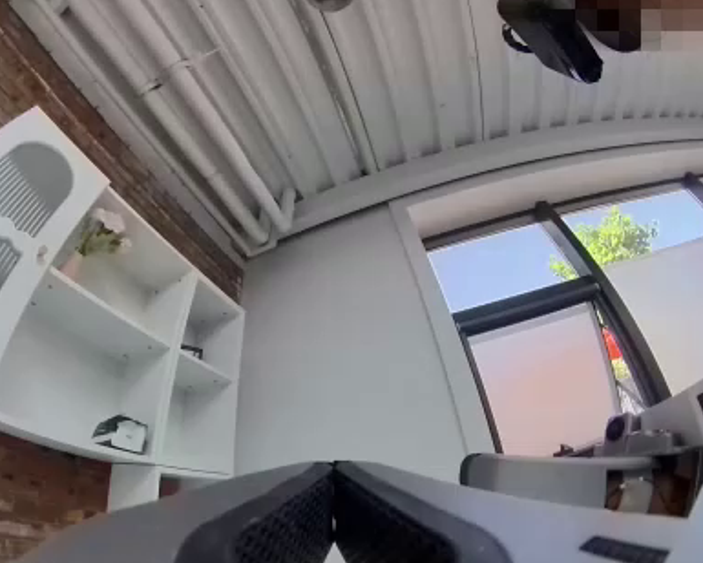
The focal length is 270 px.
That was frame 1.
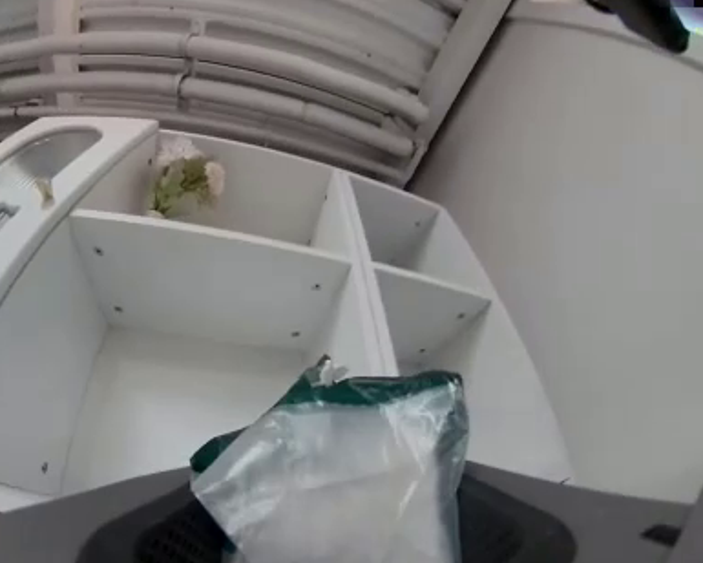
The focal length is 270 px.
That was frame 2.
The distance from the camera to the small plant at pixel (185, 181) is 0.5 m.
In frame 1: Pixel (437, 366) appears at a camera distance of 1.1 m.
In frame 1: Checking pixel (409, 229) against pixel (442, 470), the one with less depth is pixel (442, 470).
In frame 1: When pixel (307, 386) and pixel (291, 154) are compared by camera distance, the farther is pixel (291, 154).
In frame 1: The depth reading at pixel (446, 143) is 1.8 m.
